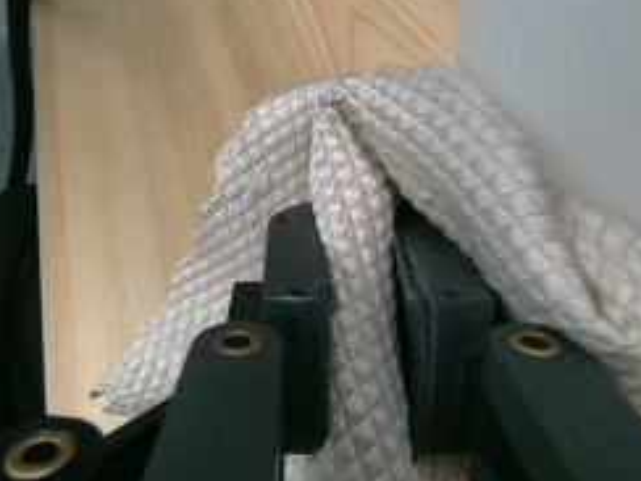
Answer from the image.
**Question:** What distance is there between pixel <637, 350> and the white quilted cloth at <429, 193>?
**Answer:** Around 35 mm

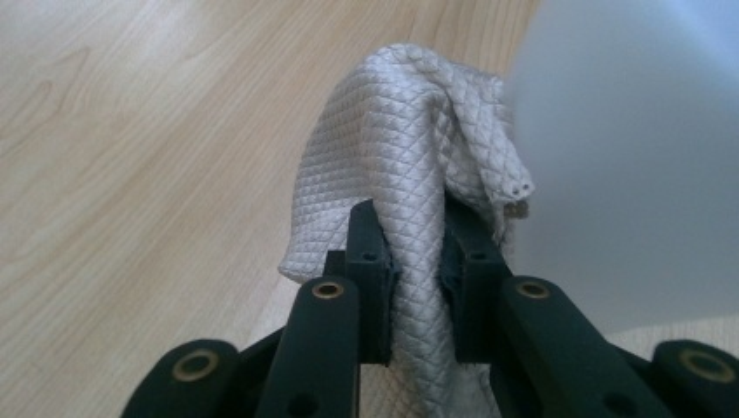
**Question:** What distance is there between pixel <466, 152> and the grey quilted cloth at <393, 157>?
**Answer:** Around 18 mm

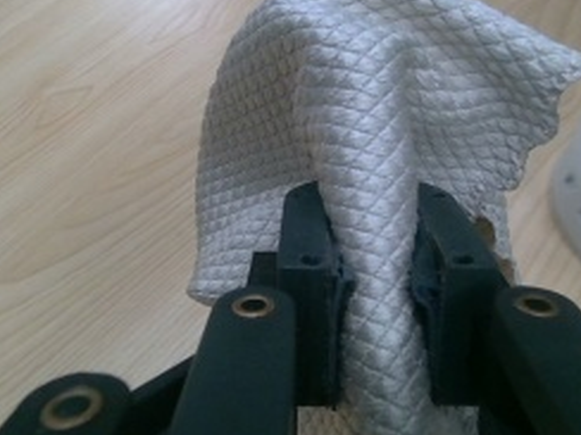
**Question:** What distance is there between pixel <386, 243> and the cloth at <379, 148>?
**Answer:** Around 16 mm

